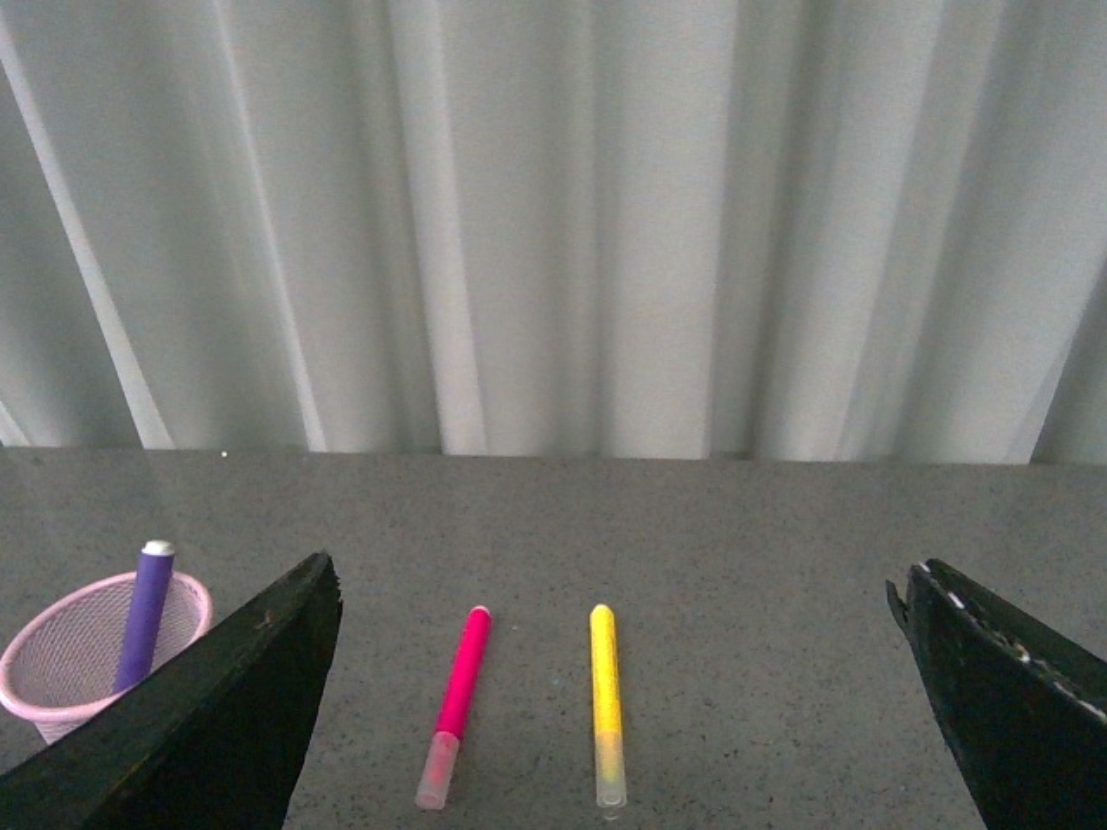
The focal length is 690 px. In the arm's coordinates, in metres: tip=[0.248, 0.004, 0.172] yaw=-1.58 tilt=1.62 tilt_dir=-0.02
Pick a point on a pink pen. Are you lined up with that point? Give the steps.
Pink pen: at (433, 791)
Spot straight below the gripper: below the image
Error right in the image ≈ -0.077 m
Error up in the image ≈ 0.148 m
Image right, in the arm's axes = (cos(yaw), sin(yaw)) = (cos(-1.58), sin(-1.58)) = (-0.009, -1.000)
Image up, in the arm's axes = (-sin(yaw), cos(yaw)) = (1.000, -0.009)
Move = error right · image right + error up · image up = -0.077 · (-0.009, -1.000) + 0.148 · (1.000, -0.009) = (0.149, 0.076) m
Target = tip + move = (0.248, 0.004) + (0.149, 0.076) = (0.397, 0.080) m
Length of the move = √(0.149² + 0.076²) = 0.167 m
Lined up (within 0.02 m)? 0.167 ≥ 0.02, so no
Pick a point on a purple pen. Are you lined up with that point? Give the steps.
Purple pen: at (156, 562)
Spot straight below the gripper: below the image
Error right in the image ≈ -0.218 m
Error up in the image ≈ 0.204 m
Image right, in the arm's axes = (cos(yaw), sin(yaw)) = (cos(-1.58), sin(-1.58)) = (-0.009, -1.000)
Image up, in the arm's axes = (-sin(yaw), cos(yaw)) = (1.000, -0.009)
Move = error right · image right + error up · image up = -0.218 · (-0.009, -1.000) + 0.204 · (1.000, -0.009) = (0.206, 0.216) m
Target = tip + move = (0.248, 0.004) + (0.206, 0.216) = (0.454, 0.220) m
Length of the move = √(0.206² + 0.216²) = 0.298 m
Lined up (within 0.02 m)? 0.298 ≥ 0.02, so no
